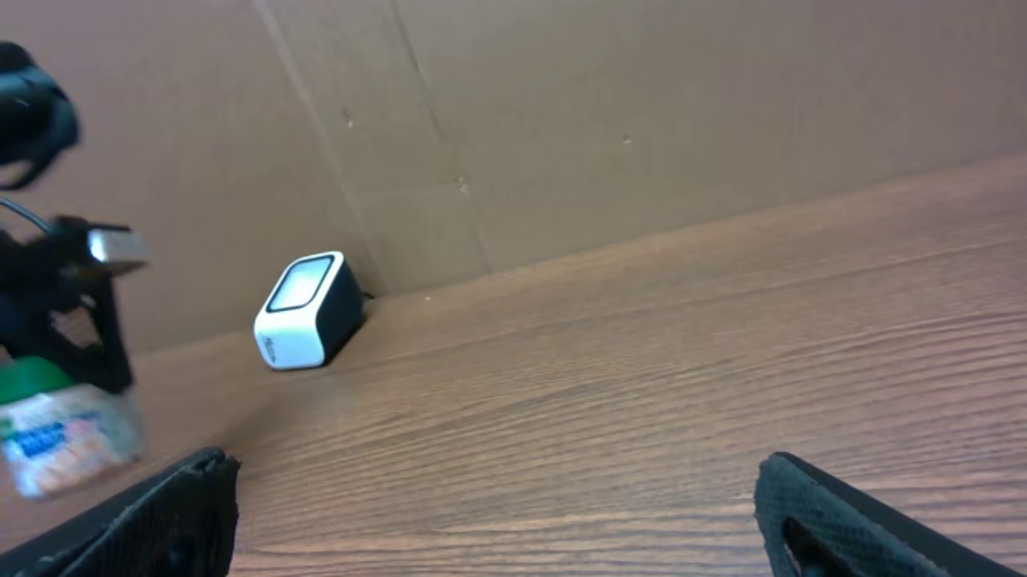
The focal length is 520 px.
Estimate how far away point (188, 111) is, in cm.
62.7
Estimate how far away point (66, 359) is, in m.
0.31
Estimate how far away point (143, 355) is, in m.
0.81
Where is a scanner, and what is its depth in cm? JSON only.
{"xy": [308, 308], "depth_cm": 56.6}
